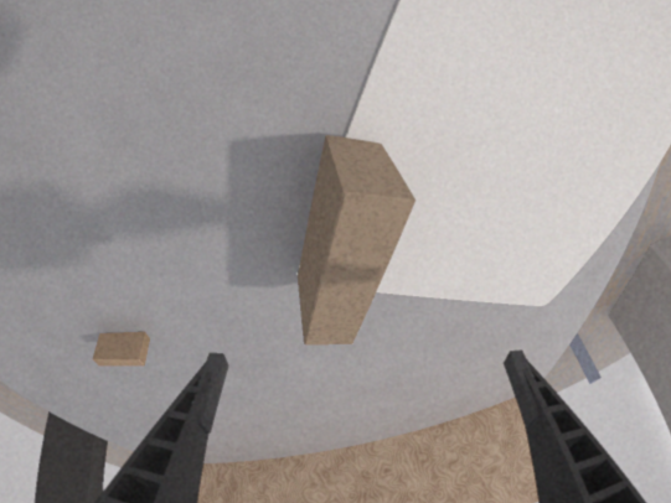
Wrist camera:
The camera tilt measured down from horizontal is 46 deg.
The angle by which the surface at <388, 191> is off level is 88 deg.
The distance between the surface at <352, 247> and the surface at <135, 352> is 21.3 cm.
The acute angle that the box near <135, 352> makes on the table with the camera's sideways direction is 0 deg.
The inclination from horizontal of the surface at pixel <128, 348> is 90 deg.
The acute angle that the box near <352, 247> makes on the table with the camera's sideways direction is 78 deg.
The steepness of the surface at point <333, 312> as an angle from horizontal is 0 deg.
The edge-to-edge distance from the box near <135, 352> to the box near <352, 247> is 14.8 cm.
